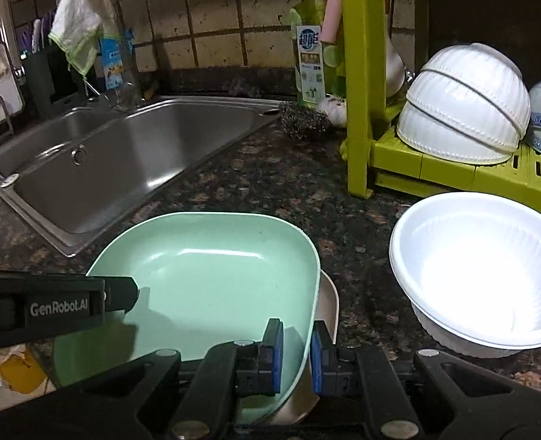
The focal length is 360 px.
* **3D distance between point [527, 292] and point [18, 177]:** 30 inches
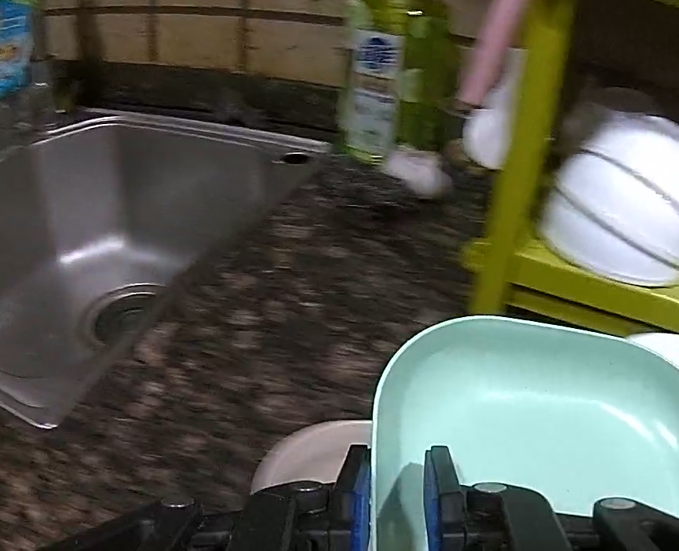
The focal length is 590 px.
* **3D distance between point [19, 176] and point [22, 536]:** 22 inches
